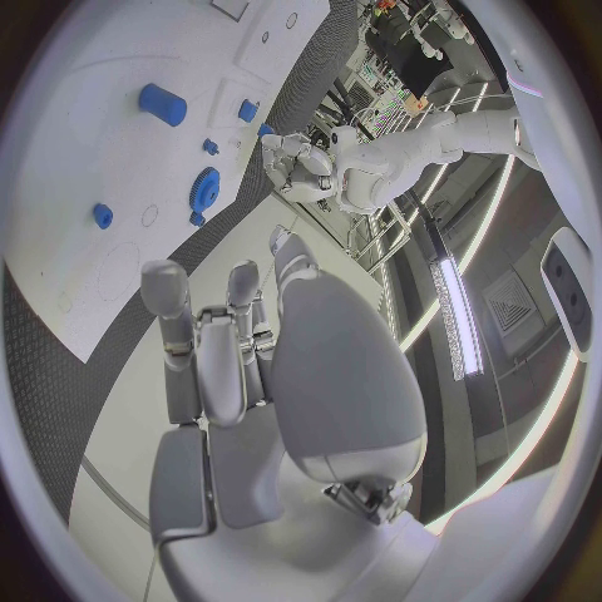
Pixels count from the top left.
How far does pixel (272, 207) lie from the point of view of this shot? Roughly is fine.
Answer: It's about 122 cm away.
How far does pixel (210, 212) lie from the point of view of this shot? Roughly is fine.
Answer: It's about 30 cm away.
How far does pixel (429, 340) lie from the point of view of this shot? Roughly is fine.
Answer: It's about 203 cm away.
How far does pixel (182, 177) lie from the point of view of this shot? Roughly is fine.
Answer: It's about 17 cm away.
How far does pixel (440, 341) lie from the point of view of this shot? Roughly is fine.
Answer: It's about 183 cm away.
How far does pixel (225, 162) lie from the point of view of this shot? Roughly is fine.
Answer: It's about 24 cm away.
